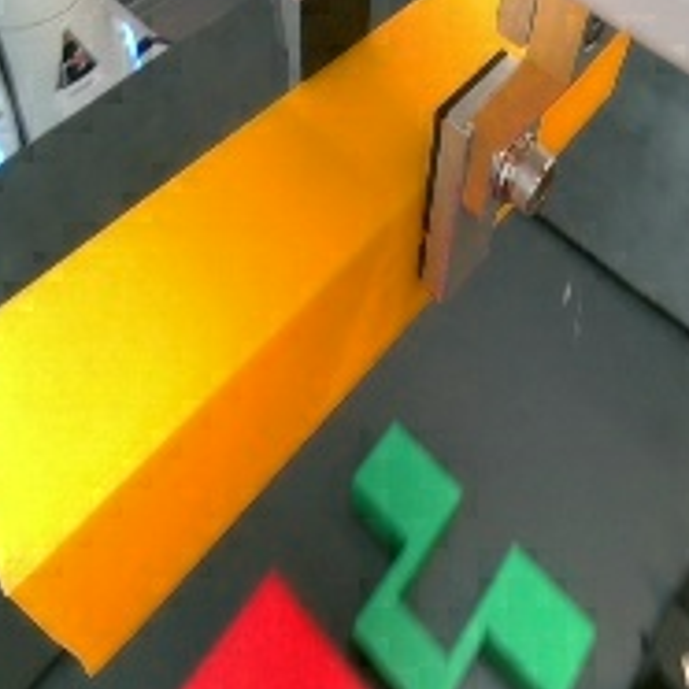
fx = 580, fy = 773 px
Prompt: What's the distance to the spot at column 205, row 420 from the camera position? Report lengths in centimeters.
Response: The depth is 10.8 cm.

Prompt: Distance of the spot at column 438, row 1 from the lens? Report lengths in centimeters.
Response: Around 17.1 cm.

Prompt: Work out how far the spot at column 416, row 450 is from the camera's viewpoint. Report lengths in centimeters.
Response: Maybe 40.9 cm.

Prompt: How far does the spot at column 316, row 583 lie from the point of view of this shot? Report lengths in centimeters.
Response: It's 39.8 cm away.

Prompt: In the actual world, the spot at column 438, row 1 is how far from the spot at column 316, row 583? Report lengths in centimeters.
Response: Around 30.6 cm, point to point.

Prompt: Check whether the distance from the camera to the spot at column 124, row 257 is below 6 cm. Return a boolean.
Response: False

